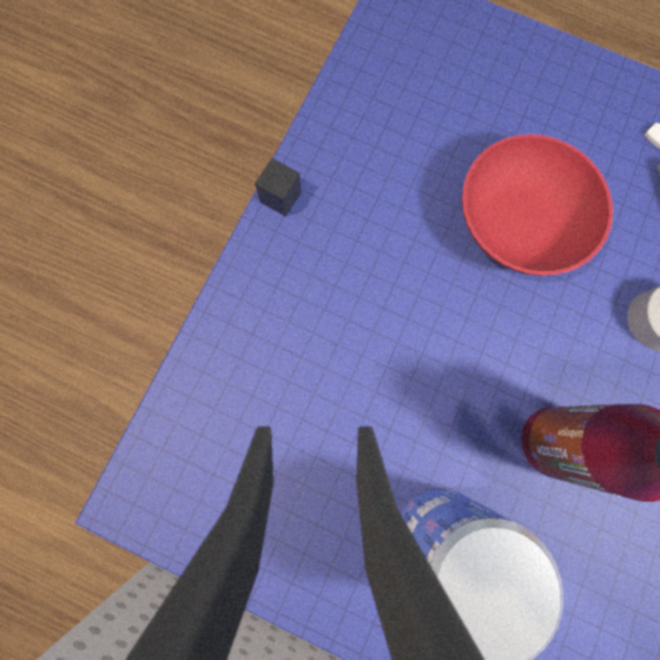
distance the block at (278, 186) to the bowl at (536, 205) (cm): 22.7
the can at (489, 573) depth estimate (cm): 23.8
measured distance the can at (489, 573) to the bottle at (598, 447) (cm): 9.8
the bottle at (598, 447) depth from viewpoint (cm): 26.2
